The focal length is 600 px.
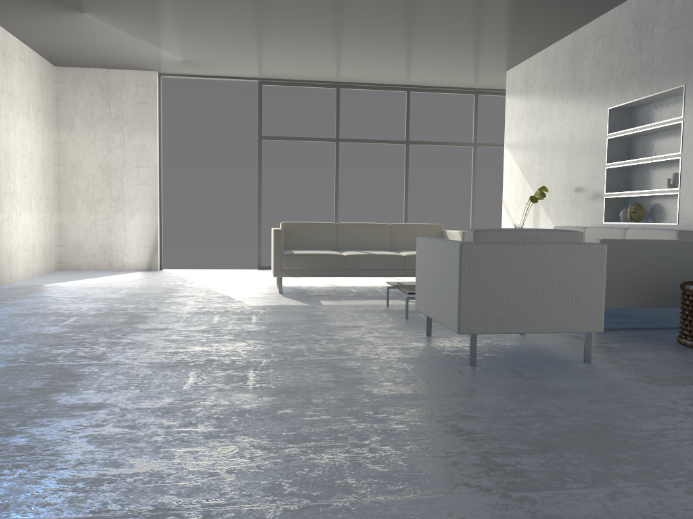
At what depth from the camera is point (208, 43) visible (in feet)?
20.5

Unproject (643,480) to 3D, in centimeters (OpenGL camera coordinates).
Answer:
(81, -60, -163)

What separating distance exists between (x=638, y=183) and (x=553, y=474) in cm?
408

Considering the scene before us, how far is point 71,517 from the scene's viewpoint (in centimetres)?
138

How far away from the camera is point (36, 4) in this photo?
515 centimetres

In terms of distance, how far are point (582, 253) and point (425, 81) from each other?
5429mm

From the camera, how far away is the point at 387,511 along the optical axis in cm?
144

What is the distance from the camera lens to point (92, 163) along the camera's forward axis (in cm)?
745

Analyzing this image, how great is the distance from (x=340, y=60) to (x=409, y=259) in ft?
8.69

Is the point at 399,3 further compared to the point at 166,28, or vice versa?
the point at 166,28

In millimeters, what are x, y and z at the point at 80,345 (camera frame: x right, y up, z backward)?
(-1424, -461, -3209)

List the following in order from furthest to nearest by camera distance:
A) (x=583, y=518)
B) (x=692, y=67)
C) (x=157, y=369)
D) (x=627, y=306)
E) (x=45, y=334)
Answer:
(x=692, y=67), (x=627, y=306), (x=45, y=334), (x=157, y=369), (x=583, y=518)

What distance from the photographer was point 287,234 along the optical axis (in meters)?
6.07

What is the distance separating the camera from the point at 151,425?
6.57 feet

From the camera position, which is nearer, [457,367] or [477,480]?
[477,480]

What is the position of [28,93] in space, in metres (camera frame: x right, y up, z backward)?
(-3.43, 1.79, -6.48)

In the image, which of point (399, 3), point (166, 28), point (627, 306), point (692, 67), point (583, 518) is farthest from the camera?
point (166, 28)

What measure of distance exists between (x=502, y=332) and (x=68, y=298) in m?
3.74

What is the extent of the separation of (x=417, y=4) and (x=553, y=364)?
3.41 metres

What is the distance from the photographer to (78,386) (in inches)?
96.0

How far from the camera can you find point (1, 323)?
3830mm

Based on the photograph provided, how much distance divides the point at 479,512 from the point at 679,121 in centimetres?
383
